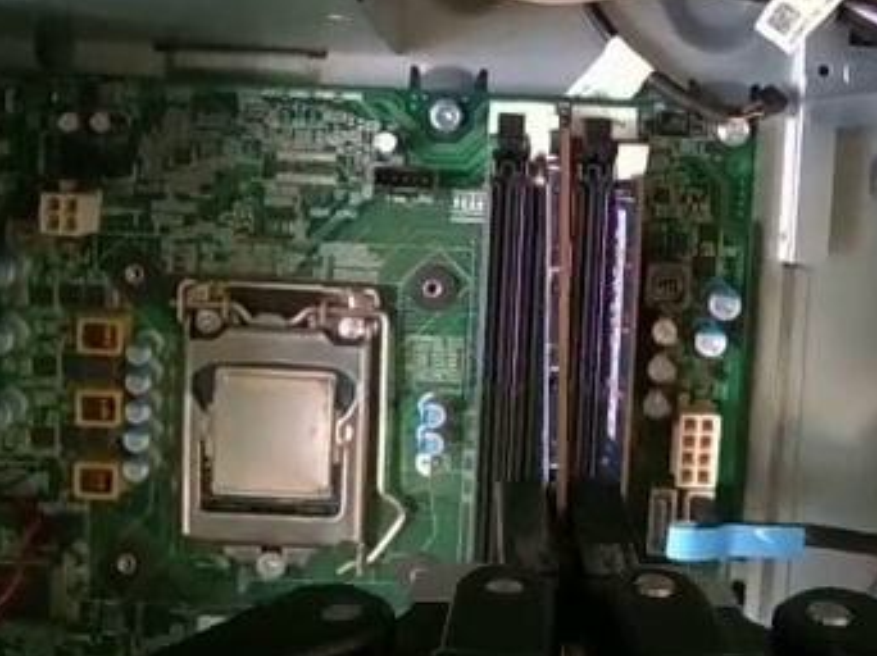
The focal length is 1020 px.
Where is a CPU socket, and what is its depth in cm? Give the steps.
Location: (285, 360)
Opposite edges: (269, 546), (285, 283)
Size in the image = √((285 - 269)² + (546 - 283)²) = 263 px
Physical size ≈ 6.7 cm
Depth = focal length × physical size / size in the image = 1020 × 6.7 / 263 = 26.0 cm
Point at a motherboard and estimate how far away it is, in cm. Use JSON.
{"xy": [188, 349], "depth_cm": 25.2}
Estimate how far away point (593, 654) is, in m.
0.125
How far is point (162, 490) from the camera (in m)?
0.257
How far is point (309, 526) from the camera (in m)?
0.256
